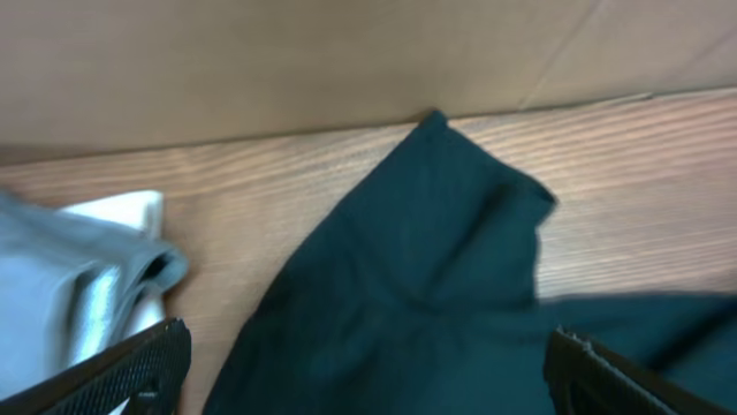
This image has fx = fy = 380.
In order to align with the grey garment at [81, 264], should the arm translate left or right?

The answer is left.

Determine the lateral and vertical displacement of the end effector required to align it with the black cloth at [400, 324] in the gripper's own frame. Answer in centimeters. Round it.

You'd move 2 centimeters right and 13 centimeters down.

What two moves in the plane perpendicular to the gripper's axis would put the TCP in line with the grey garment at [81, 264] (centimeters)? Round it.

Shift 14 centimeters left and 3 centimeters down.

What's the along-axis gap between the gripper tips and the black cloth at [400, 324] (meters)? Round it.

Approximately 0.14 meters.

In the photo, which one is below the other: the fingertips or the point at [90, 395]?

The point at [90, 395] appears below the fingertips in the photo.

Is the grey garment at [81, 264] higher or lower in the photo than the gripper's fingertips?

The grey garment at [81, 264] is higher in the photo.

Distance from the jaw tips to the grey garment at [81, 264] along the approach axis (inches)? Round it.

3 inches more.

